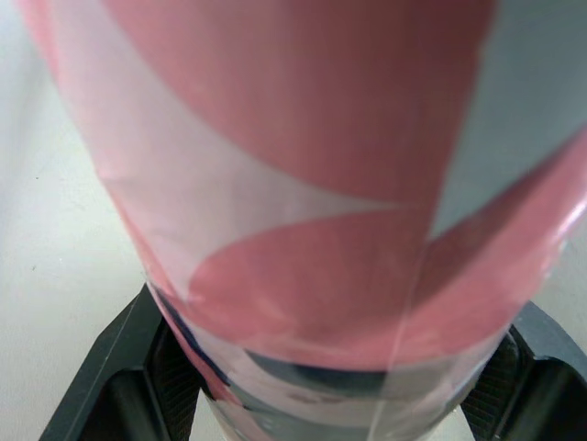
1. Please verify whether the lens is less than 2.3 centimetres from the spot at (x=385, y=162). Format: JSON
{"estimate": false}
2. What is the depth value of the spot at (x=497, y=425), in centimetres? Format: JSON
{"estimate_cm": 7}
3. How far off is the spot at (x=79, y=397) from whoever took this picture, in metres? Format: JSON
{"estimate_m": 0.06}
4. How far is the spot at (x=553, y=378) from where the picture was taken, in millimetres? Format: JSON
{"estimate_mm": 60}
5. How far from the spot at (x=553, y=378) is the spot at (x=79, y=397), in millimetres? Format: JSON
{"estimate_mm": 79}
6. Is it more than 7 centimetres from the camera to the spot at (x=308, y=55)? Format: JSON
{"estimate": false}
